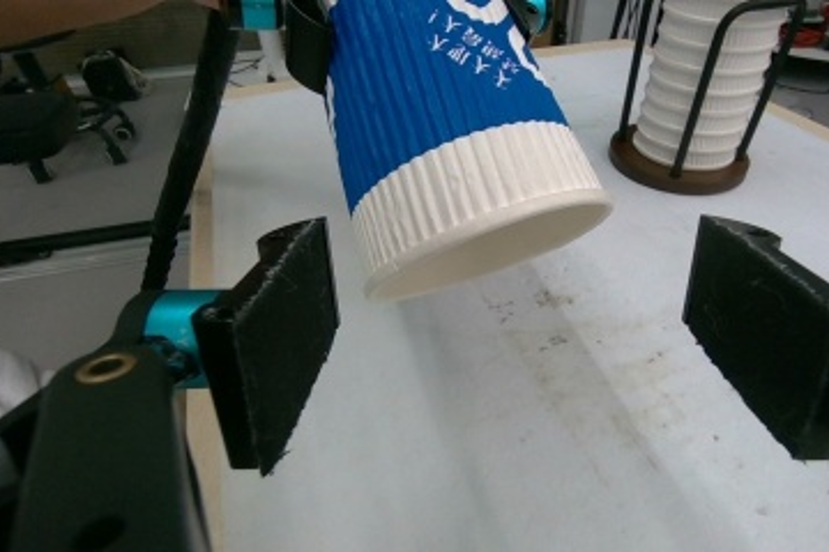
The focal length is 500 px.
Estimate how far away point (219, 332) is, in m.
0.069
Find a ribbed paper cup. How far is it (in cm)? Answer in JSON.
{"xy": [473, 189], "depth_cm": 10.9}
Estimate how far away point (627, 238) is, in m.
0.326
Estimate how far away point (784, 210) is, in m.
0.354
